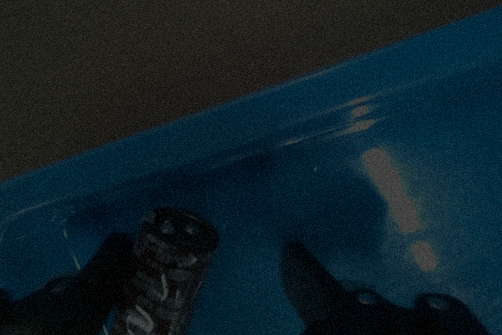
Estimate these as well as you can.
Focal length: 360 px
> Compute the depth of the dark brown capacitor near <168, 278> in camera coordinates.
approx. 12.1 centimeters
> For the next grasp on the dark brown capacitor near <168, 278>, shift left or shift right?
left
